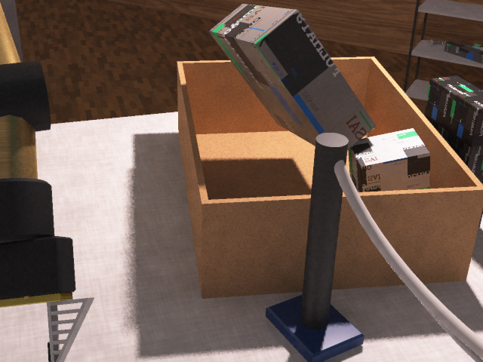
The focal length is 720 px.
Prompt: Could you estimate how far the box at 291,72 is from the camera?
(a) 163.3 centimeters (b) 78.1 centimeters
Response: (b) 78.1 centimeters

Prompt: I want to know how far the spot at pixel 363,148 is from the camera.
(a) 82.3 centimeters (b) 176.1 centimeters
Response: (a) 82.3 centimeters

Prompt: How far back from the lens is the spot at pixel 438,149?
(a) 47.7 centimeters (b) 86.0 centimeters
Response: (b) 86.0 centimeters

Prompt: Tell me how far it is between the box at 291,72 and the spot at pixel 363,148.
(a) 22.1 centimeters (b) 7.0 centimeters (c) 4.0 centimeters (d) 12.5 centimeters
Response: (d) 12.5 centimeters

Prompt: Please compute the straight-line distance between the spot at pixel 390,215 and the spot at pixel 438,149.
(a) 14.9 centimeters (b) 23.1 centimeters
Response: (a) 14.9 centimeters

